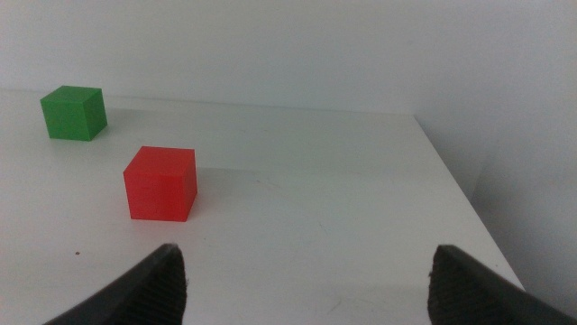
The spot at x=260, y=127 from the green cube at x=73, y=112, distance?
My estimate is 22.9 cm.
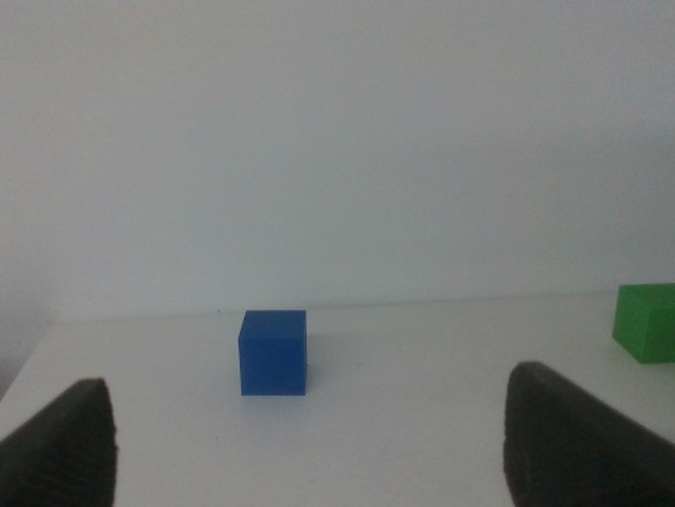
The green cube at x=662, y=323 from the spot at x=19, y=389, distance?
My estimate is 53.5 cm.
